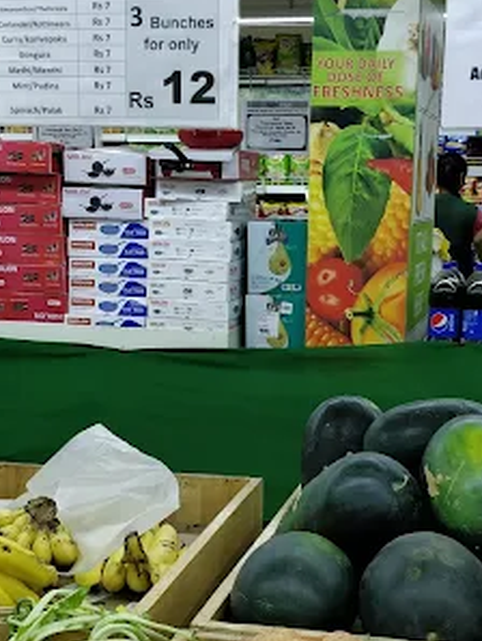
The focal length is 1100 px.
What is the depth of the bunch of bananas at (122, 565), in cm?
212.1
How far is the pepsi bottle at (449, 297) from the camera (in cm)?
452.7
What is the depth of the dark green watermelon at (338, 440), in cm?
203.7
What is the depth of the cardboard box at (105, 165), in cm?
531.2
